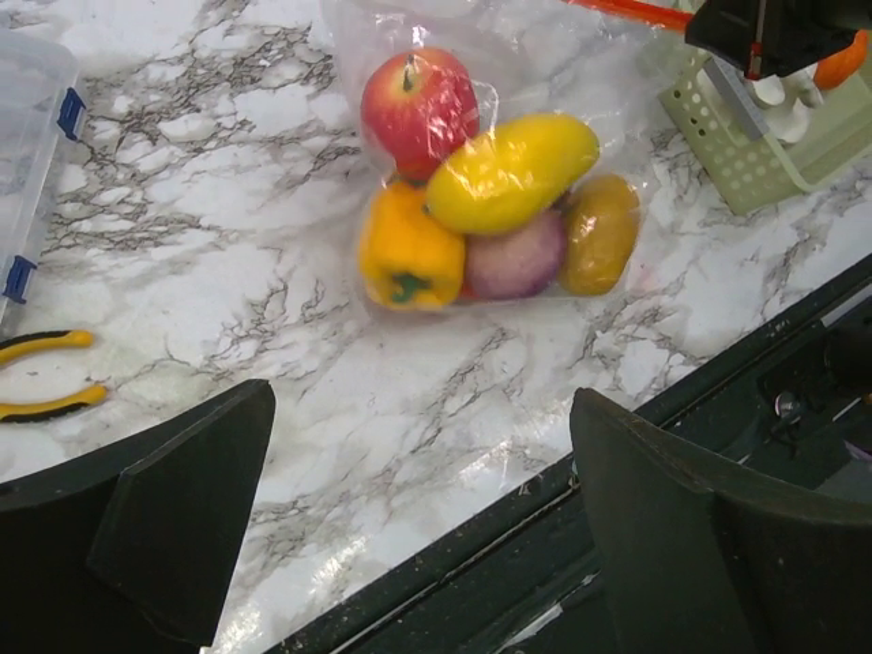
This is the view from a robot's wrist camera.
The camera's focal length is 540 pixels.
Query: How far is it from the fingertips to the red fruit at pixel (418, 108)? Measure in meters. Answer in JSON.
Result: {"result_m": 0.232}
